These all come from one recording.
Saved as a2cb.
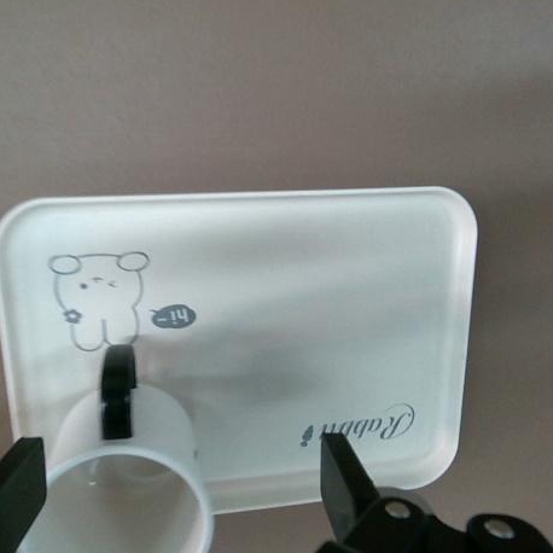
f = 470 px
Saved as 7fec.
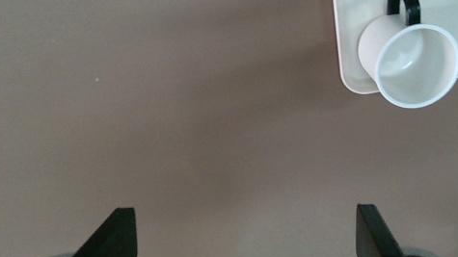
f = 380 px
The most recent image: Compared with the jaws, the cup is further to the right in the image.
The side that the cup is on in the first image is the left.
